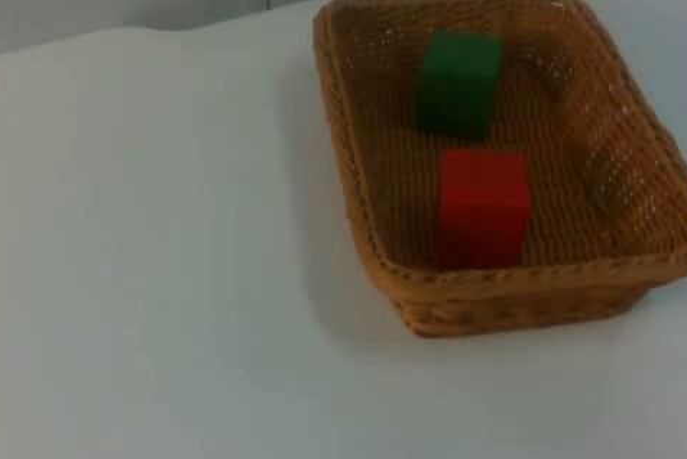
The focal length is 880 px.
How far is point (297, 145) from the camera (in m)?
0.628
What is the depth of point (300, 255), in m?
0.556
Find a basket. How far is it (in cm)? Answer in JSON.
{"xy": [525, 285], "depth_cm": 45.3}
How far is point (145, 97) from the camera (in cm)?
66.4
